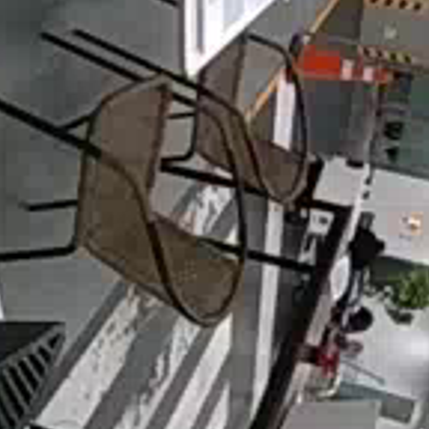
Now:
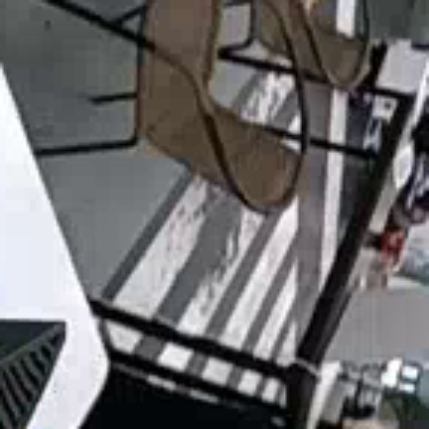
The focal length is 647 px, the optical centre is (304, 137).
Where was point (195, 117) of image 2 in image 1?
[136, 224]
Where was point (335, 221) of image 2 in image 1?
[268, 345]
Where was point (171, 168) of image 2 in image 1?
[103, 282]
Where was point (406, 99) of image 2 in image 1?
[343, 212]
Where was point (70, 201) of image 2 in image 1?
out of view
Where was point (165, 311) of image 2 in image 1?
out of view
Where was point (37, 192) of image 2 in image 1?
out of view
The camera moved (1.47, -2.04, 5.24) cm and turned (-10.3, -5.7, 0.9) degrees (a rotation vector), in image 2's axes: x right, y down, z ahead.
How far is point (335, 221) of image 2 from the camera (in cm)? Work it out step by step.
Same point in image 1: (268, 345)
Lens distortion: small
Without the rotation = (268, 345) rotated by (10.3, 5.7, -0.9) degrees = (335, 222)
Disparity in y = 222 − 221 = 1 px, too small to triangulate
Depth by eye ≈ 718.3 cm
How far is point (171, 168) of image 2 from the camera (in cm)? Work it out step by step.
Same point in image 1: (103, 282)
Lens distortion: small
Without the rotation = (103, 282) rotated by (10.3, 5.7, -0.9) degrees = (177, 164)
Disparity in x = 177 − 171 = 6 px, too small to triangulate
Depth by eye ≈ 278.3 cm
